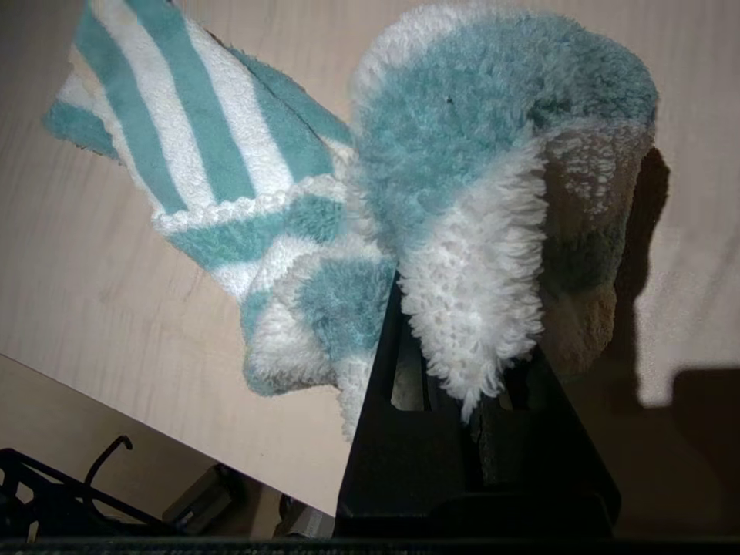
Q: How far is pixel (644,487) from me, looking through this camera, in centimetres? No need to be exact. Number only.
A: 22
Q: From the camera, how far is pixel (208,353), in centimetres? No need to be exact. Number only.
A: 33
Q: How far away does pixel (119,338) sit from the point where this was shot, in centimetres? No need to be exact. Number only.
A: 37
